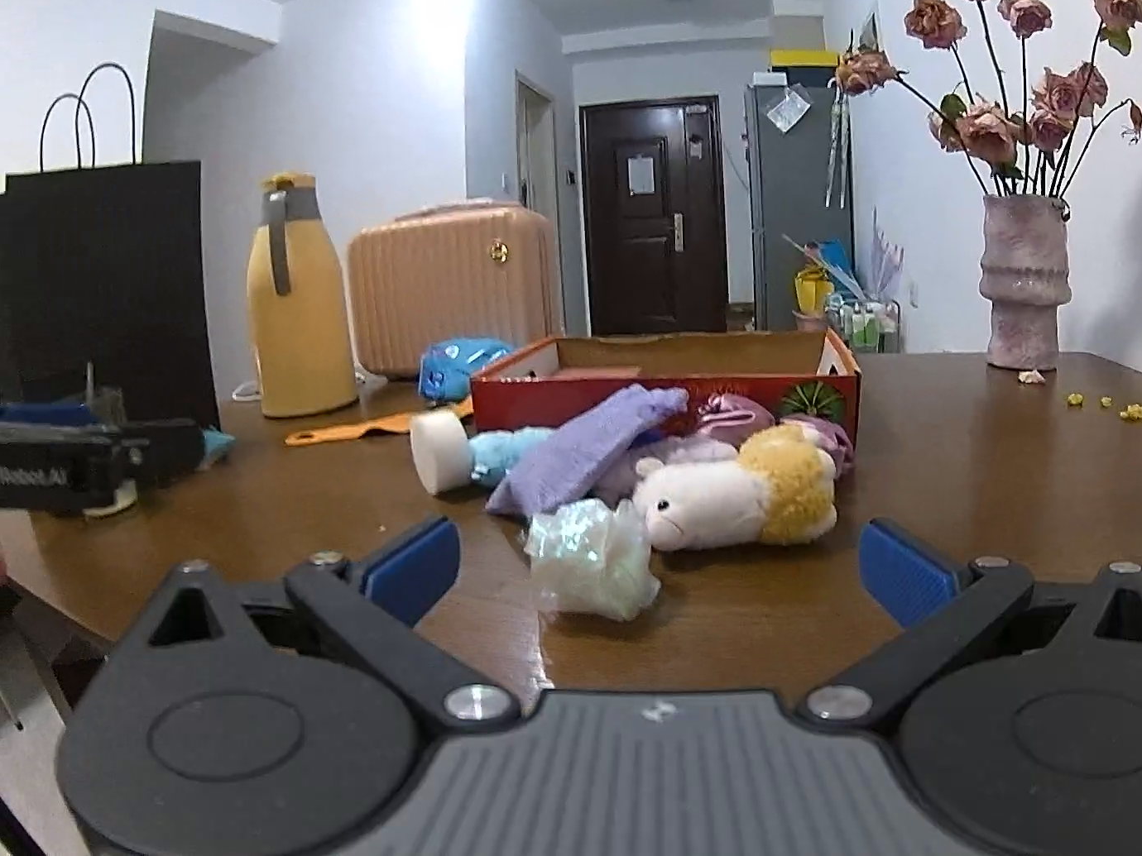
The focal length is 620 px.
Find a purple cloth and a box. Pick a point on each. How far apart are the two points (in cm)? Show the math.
Purple cloth: pixel (565, 466), depth ≈ 37.5 cm
Box: pixel (799, 380), depth ≈ 46.3 cm
Gap in the image plane ≈ 17.3 cm
Depth gap = 46.3 − 37.5 = 8.8 cm
Straight-line distance = √(gap in the image plane² + depth gap²) = √(17.3² + 8.8²) = 19.4 cm
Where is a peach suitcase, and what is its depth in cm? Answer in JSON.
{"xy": [473, 268], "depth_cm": 80.1}
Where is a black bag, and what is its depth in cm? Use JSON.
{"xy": [142, 323], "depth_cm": 45.5}
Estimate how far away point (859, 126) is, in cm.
275.4
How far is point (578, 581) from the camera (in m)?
0.267
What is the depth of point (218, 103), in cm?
291.0
